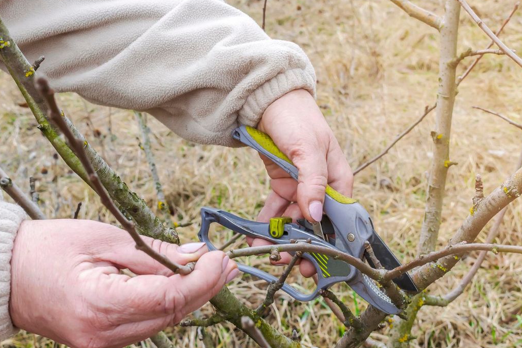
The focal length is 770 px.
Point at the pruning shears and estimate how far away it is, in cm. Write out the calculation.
Position in the image: (325, 233)
Opposite edges: (233, 137), (416, 289)
Apparent size = √((416 − 233)² + (289 − 137)²) = 238 px
True size ≈ 20.0 cm
Depth = focal length × true size / apparent size = 770 × 20.0 / 238 = 64.7 cm
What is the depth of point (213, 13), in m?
0.709
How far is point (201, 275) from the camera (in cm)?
49.8
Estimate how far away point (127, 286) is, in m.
0.480
